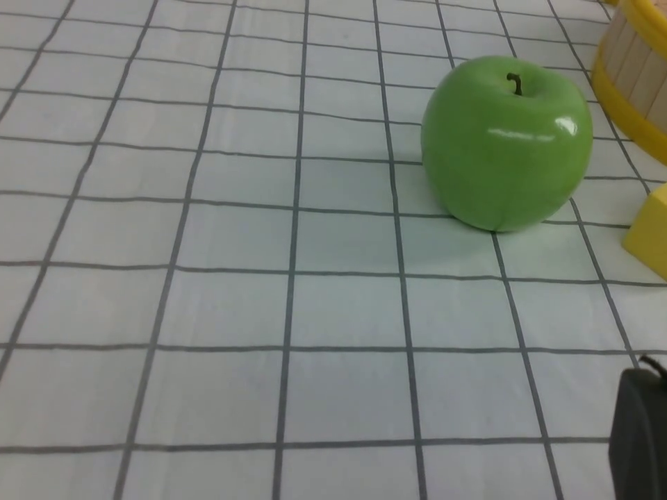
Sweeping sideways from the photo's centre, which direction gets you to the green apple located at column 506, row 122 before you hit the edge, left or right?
right
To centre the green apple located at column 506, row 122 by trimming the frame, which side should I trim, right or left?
left
